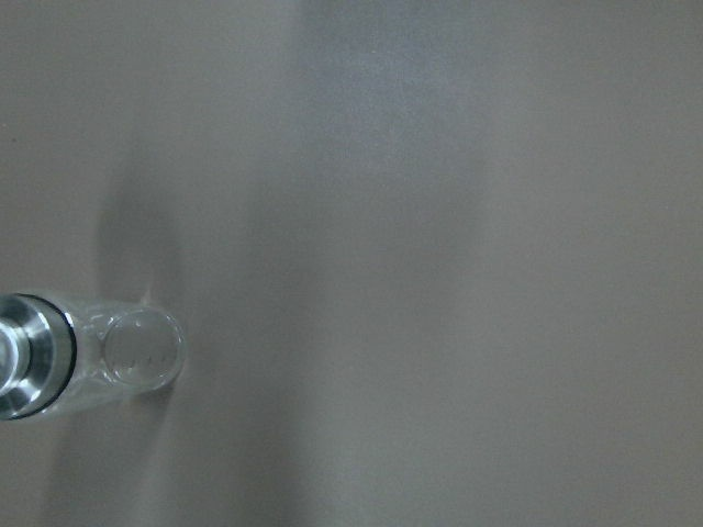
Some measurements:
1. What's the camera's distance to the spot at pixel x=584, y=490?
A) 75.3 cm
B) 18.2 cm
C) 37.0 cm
C
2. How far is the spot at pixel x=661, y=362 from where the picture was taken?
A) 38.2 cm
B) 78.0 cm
A
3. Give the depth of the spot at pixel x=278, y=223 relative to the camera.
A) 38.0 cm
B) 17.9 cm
A
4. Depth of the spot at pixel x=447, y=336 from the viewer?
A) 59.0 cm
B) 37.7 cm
B
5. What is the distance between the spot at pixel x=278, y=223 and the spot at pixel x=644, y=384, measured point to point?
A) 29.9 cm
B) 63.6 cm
A
